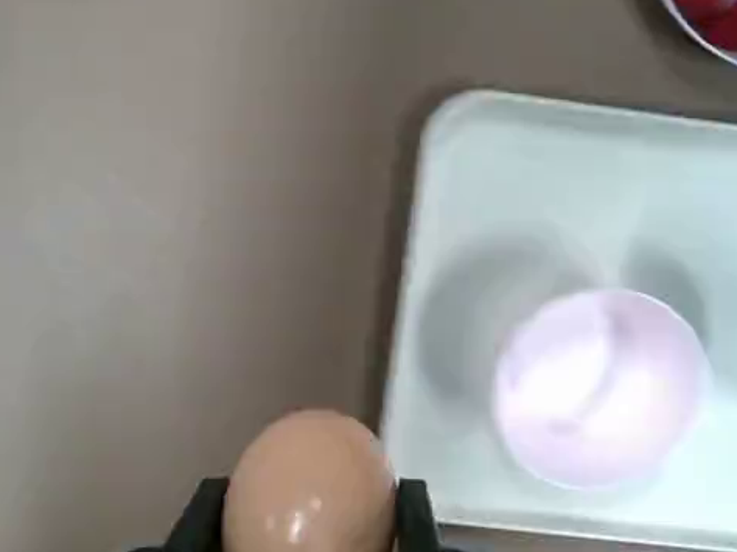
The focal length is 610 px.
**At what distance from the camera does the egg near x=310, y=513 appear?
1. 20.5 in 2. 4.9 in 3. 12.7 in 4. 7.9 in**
2. 4.9 in

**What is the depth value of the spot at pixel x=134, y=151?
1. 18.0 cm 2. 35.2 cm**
2. 35.2 cm

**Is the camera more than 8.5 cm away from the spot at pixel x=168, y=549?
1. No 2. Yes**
2. Yes

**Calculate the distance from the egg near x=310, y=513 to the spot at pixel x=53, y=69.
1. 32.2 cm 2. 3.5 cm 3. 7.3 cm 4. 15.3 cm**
1. 32.2 cm

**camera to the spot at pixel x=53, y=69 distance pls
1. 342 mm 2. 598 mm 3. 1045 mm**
1. 342 mm

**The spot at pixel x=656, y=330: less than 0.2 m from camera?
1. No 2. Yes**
1. No

